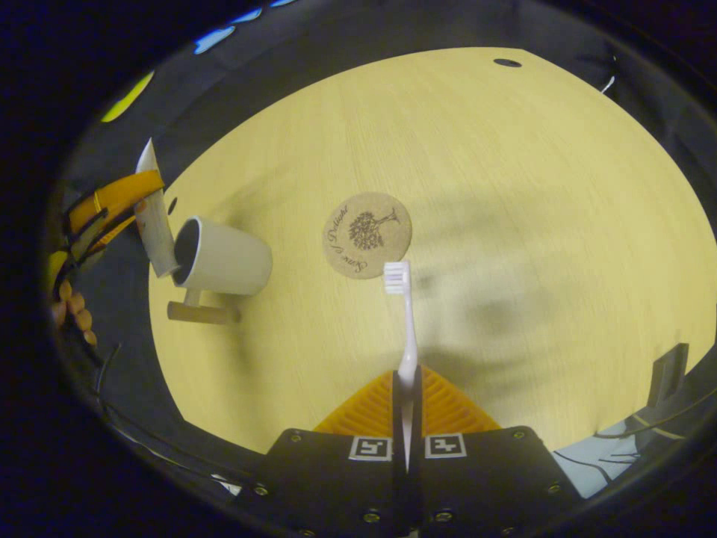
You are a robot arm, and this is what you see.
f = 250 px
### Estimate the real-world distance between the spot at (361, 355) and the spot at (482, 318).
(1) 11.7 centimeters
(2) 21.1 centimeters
1

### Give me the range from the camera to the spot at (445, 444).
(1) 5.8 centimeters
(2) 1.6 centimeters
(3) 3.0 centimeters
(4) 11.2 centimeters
1

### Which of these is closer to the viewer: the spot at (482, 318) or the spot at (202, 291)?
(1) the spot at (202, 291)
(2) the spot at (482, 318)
2

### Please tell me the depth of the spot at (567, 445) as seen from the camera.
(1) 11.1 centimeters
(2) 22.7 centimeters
1

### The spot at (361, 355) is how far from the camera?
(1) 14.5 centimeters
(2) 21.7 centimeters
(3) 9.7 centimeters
2

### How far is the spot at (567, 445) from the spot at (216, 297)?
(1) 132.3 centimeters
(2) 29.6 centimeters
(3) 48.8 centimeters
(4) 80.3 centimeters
3

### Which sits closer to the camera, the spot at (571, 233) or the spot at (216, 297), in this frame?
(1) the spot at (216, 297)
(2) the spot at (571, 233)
2

